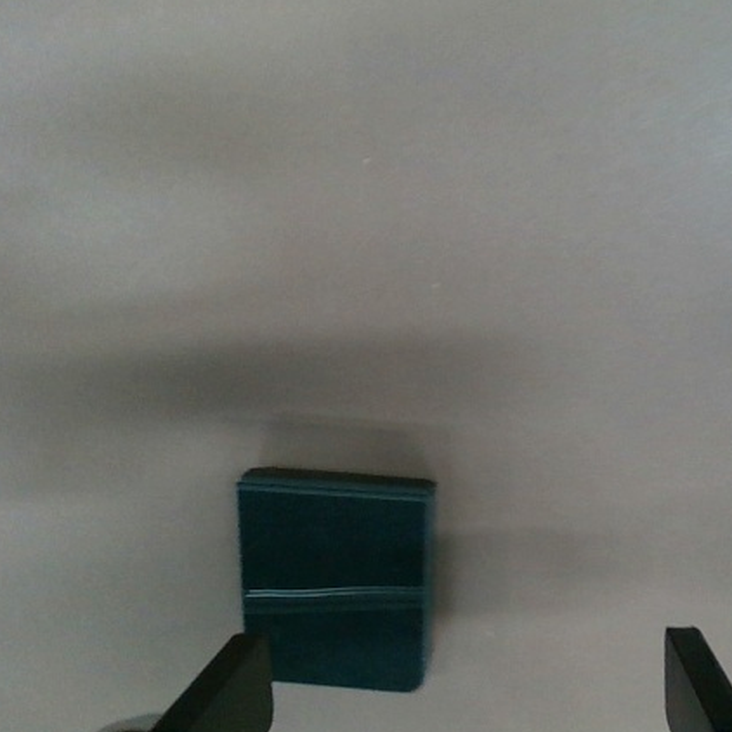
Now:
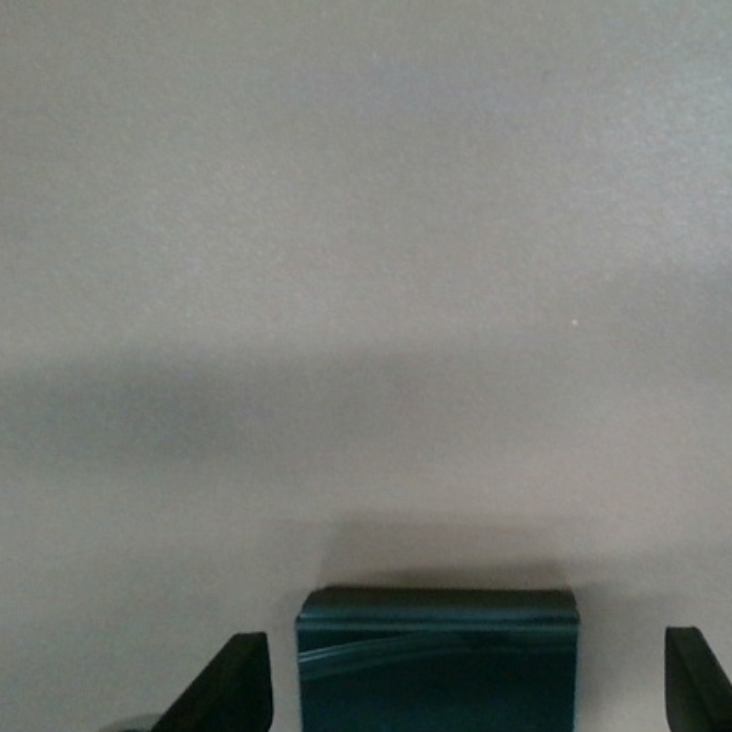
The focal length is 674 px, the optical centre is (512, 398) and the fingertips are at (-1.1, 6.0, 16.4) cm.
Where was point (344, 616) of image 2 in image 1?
[271, 483]
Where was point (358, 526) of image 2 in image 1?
[285, 424]
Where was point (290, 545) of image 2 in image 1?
[238, 435]
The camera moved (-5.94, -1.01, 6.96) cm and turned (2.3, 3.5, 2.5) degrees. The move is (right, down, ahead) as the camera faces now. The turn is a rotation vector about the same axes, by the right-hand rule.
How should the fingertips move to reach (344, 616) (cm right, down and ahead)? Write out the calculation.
Match in image 1: (271, 483)
Lens distortion: small
With the camera's turn undone = (271, 483) rotated by (-2.3, -3.5, -2.5) degrees = (226, 525)
Parallax in x = 226 - 344 = -118 px
Pixels from centre = 226 - 512 = -286 px
Depth = (focal length * move right - pixels from centre * move ahead) / parallax = (674 * (-5.94) - (-286) * 6.96) / (-118) = (-4003.56 - (-1990.56)) / (-118) = -2013 / (-118) = 17.1 cm
Right of the camera = (x - centre x) * depth / focal length = (344 - 512) * 17.1 / 674 = -4.3 cm
Down from the camera = (y - centre y) * depth / focal length = (616 - 398) * 17.1 / 674 = 5.5 cm
Offset = (right, down, depth) - fingertips = (-4.3, 5.5, 17.1) - (-1.1, 6.0, 16.4) = (-3.2, -0.5, 0.7) cm
Would the fingertips close on that exact spot? maybe
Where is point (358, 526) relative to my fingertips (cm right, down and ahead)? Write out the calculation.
Match in image 1: (285, 424)
Lens distortion: small
With the camera's turn undone = (285, 424) rotated by (-2.3, -3.5, -2.5) degrees = (239, 463)
Parallax in x = 239 - 358 = -119 px
Pixels from centre = 239 - 512 = -273 px
Depth = (focal length * move right - pixels from centre * move ahead) / parallax = (674 * (-5.94) - (-273) * 6.96) / (-119) = (-4003.56 - (-1900.08)) / (-119) = -2103.48 / (-119) = 17.7 cm
Right of the camera = (x - centre x) * depth / focal length = (358 - 512) * 17.7 / 674 = -4.0 cm
Down from the camera = (y - centre y) * depth / focal length = (526 - 398) * 17.7 / 674 = 3.4 cm
Offset = (right, down, depth) - fingertips = (-4.0, 3.4, 17.7) - (-1.1, 6.0, 16.4) = (-2.9, -2.6, 1.3) cm
Would the fingertips close on that exact spot? no
